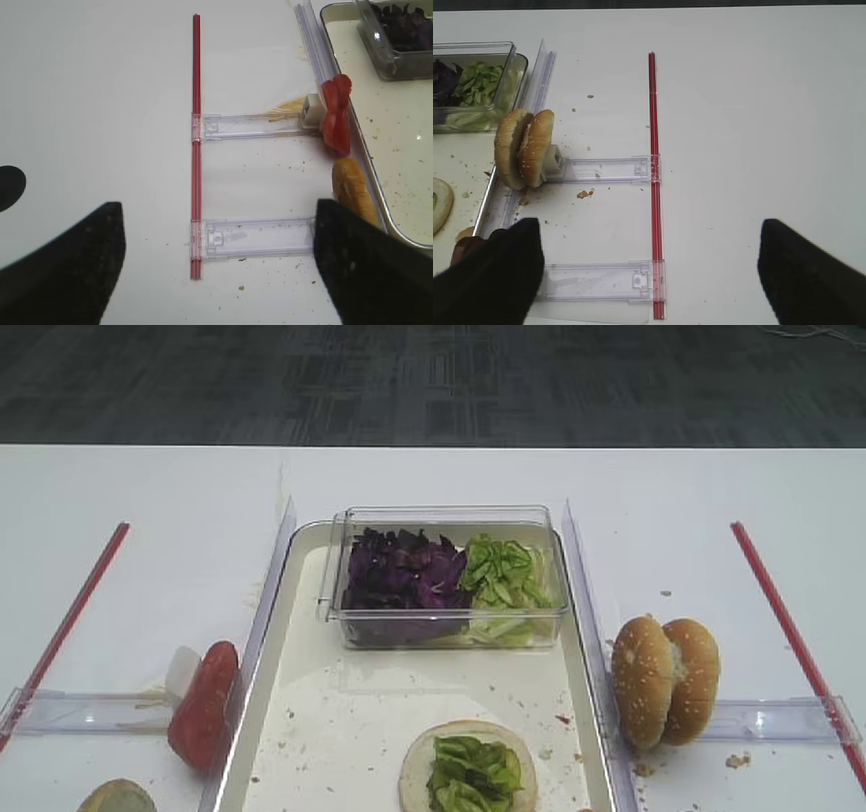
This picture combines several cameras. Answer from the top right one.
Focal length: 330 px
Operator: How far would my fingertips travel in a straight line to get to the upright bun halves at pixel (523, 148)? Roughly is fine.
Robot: 0.26 metres
